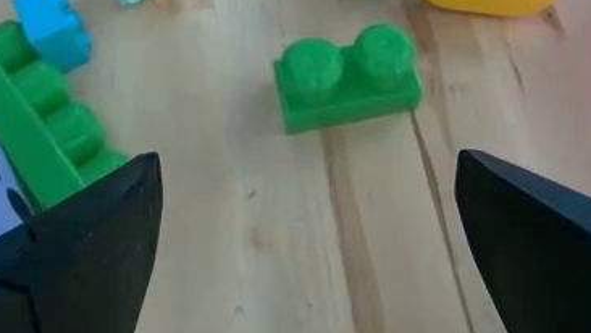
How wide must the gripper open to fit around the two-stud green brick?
35 mm.

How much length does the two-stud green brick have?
60 mm.

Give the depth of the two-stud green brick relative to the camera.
231 mm.

